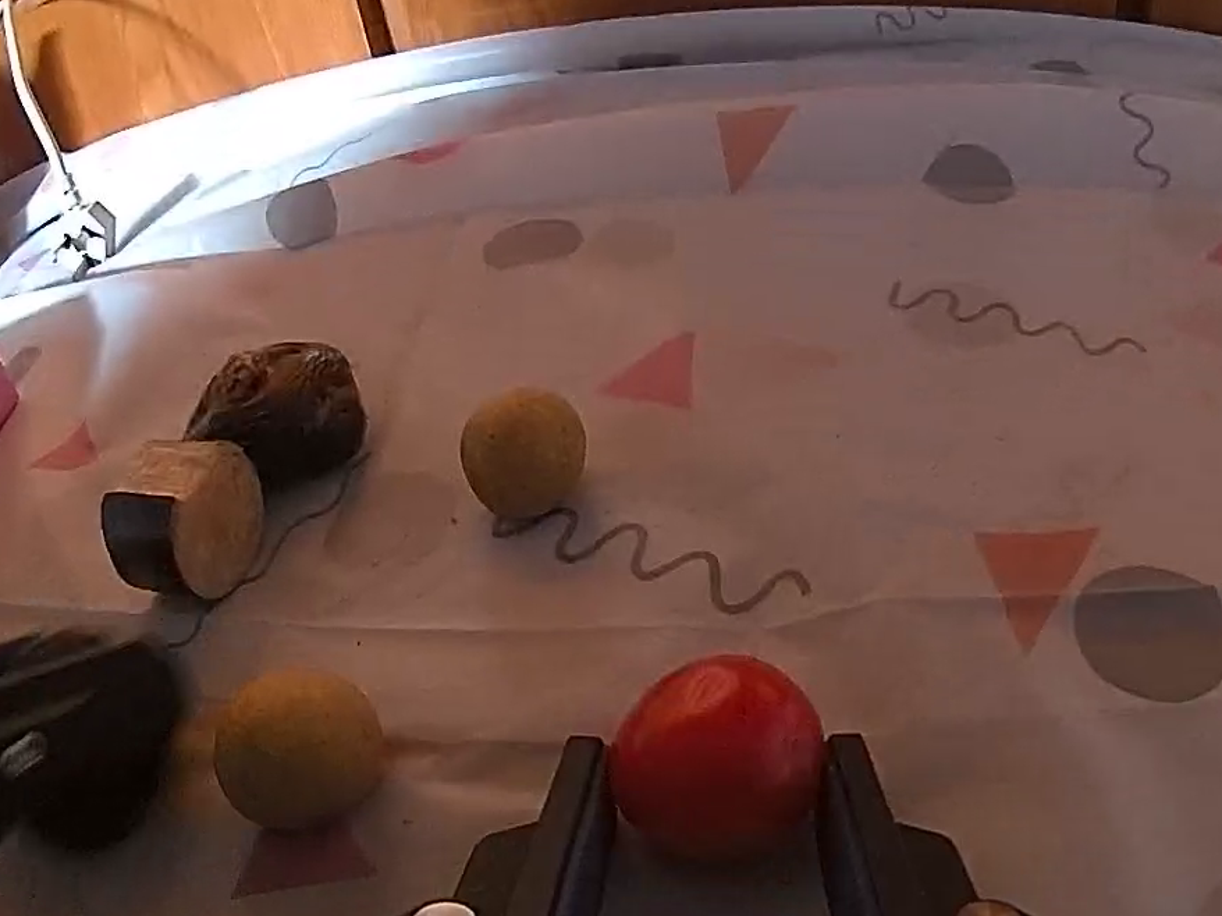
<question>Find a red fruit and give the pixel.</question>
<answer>[720, 756]</answer>
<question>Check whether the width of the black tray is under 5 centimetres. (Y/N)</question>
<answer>can't see any black tray</answer>
